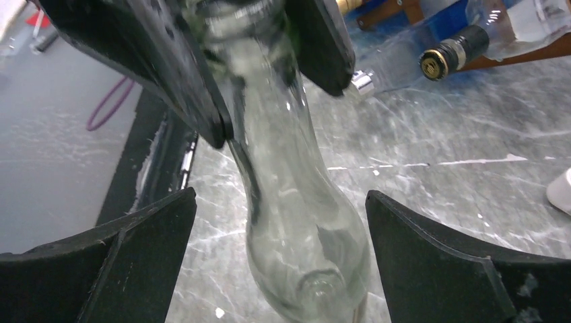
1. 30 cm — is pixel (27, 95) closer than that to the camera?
Nope.
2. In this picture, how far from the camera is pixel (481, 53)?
25.4 cm or so.
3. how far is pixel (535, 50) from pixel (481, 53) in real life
I'd say 8.3 cm.
